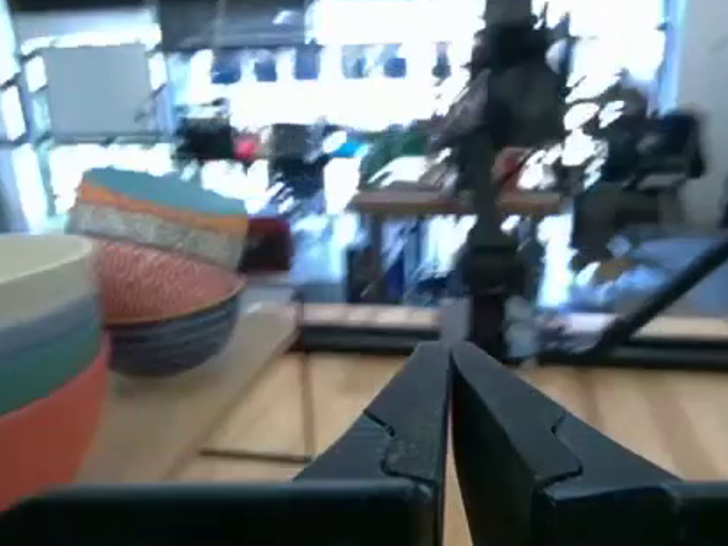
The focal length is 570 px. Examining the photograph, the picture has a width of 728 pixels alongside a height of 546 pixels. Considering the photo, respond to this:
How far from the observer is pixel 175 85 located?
3.734 meters

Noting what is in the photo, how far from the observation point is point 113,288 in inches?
14.74

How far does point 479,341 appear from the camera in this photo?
76.4cm

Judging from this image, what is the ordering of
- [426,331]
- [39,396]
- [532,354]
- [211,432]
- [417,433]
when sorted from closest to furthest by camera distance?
[417,433] → [39,396] → [211,432] → [532,354] → [426,331]

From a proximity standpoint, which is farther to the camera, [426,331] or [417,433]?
[426,331]

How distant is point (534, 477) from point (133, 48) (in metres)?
4.125

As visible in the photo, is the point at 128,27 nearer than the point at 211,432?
No

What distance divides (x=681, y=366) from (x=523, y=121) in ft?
1.510

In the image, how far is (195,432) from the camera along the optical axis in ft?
1.181

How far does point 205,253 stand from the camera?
38.6 cm

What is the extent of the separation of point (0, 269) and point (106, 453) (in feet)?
0.391

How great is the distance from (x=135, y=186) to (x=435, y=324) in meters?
0.598

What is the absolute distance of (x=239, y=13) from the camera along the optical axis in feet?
11.932

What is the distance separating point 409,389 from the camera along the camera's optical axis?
3.26 inches

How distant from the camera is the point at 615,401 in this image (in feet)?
2.181

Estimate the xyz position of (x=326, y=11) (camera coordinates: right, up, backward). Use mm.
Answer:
(-234, 1652, -3603)

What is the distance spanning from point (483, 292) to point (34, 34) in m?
4.067

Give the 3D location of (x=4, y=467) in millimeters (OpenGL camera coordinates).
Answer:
(-152, -82, -249)

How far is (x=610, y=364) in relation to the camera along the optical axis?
0.747 meters

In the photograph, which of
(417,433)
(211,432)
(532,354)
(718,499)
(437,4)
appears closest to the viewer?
(718,499)

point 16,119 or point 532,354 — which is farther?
point 16,119

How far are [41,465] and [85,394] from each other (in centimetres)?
3.6

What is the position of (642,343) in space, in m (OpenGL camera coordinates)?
(0.387, -0.098, -0.772)
